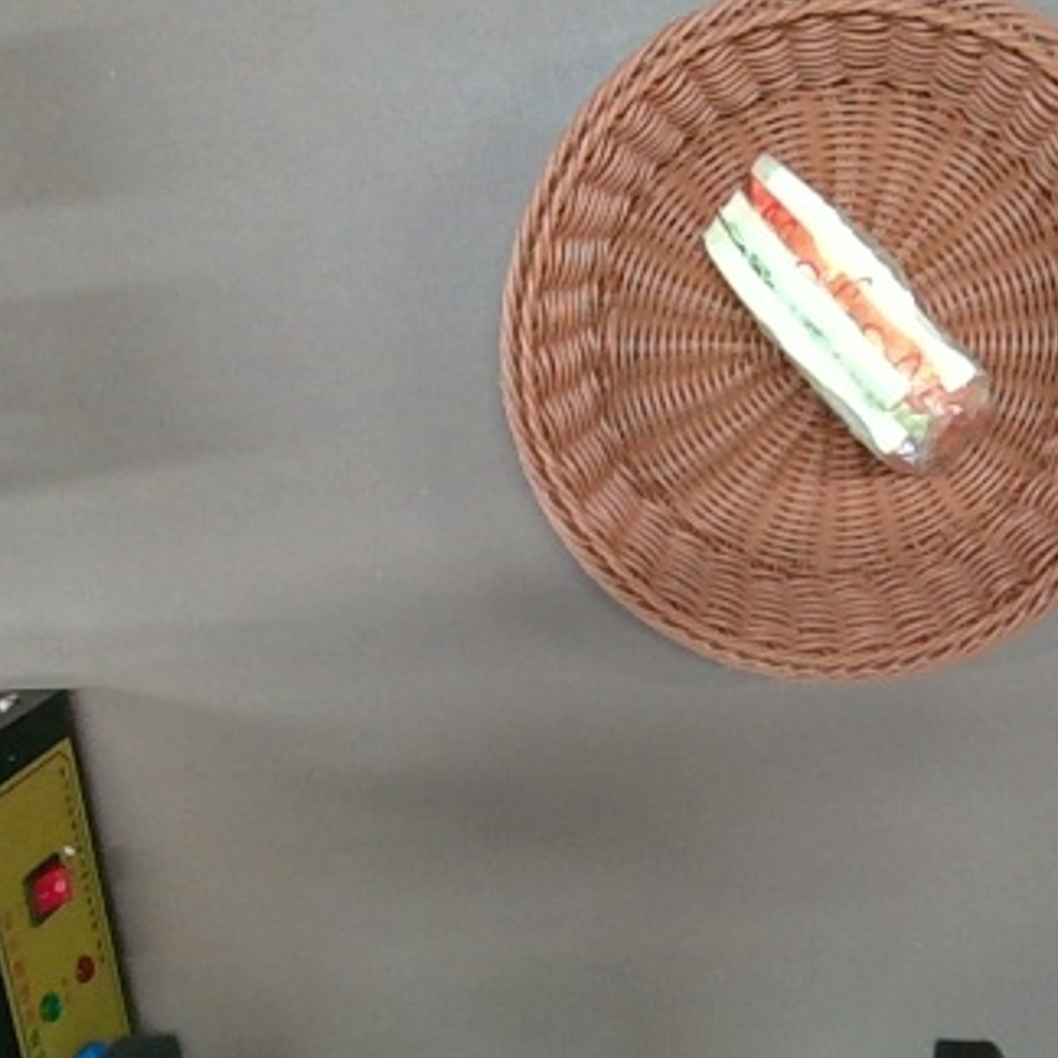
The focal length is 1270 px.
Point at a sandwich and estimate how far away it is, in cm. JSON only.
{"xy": [840, 311], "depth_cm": 49.1}
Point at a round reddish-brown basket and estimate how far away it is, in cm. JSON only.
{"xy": [625, 409], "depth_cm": 59.0}
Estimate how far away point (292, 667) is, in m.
0.65
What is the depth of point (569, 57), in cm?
55.8
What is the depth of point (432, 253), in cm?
58.5
